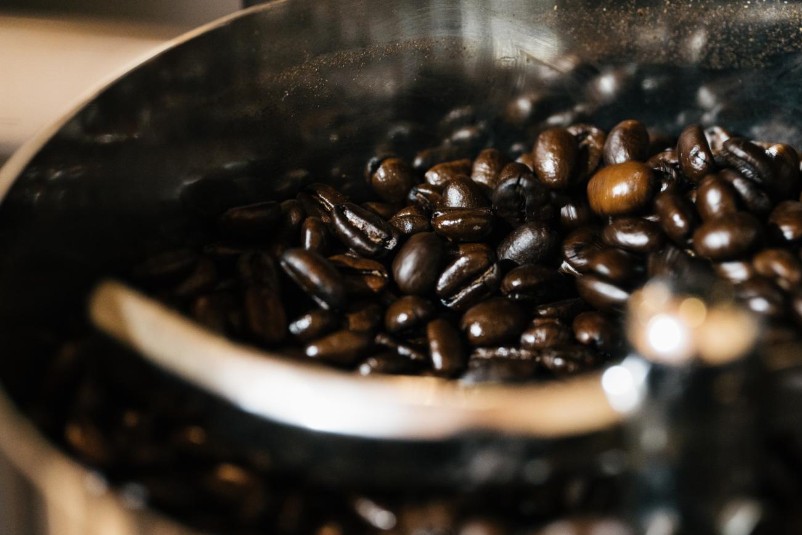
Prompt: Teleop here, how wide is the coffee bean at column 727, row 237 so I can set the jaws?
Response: 0.6 centimetres.

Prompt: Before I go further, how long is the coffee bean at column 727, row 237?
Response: 1.1 centimetres.

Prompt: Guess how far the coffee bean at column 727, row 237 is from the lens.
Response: 22.1 centimetres.

